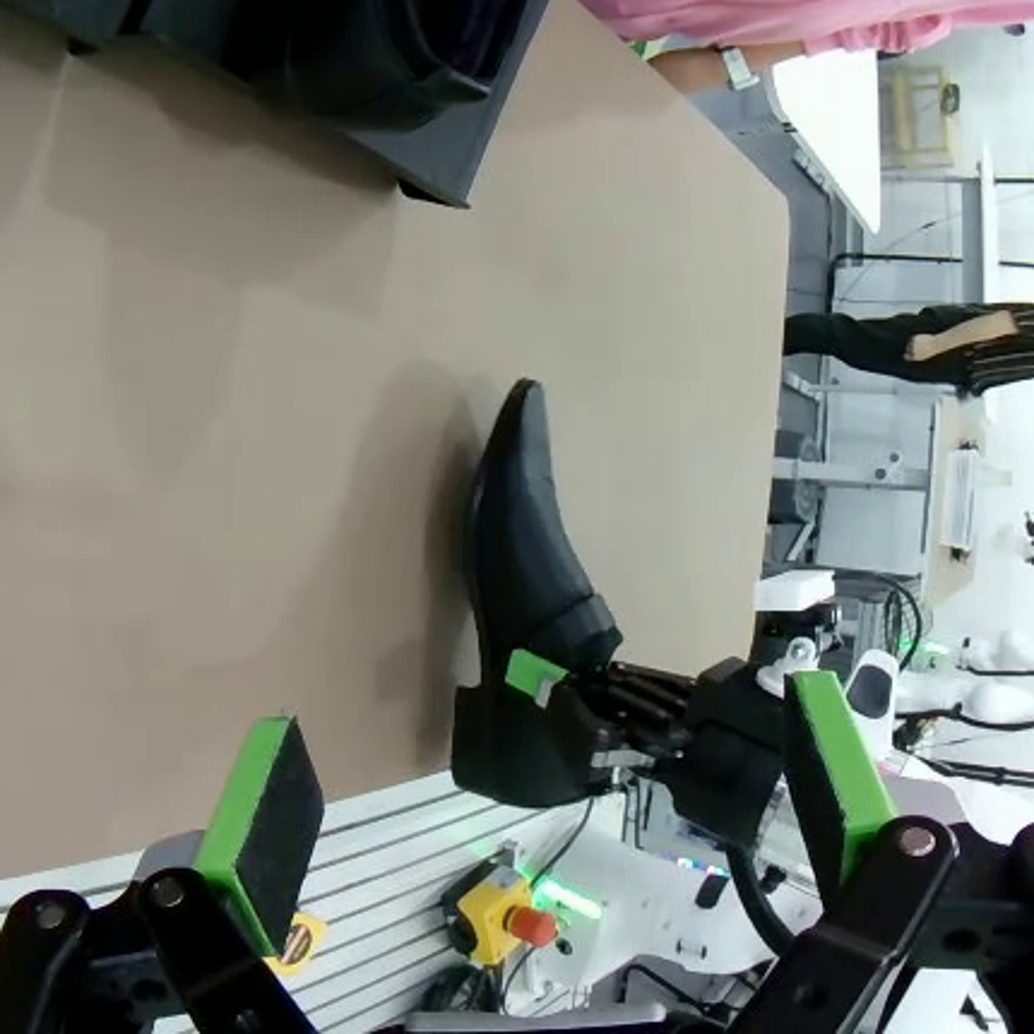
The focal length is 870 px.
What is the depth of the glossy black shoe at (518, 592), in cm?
53.3
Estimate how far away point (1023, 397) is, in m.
3.634
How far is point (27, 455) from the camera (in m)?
0.333
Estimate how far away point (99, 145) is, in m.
0.342
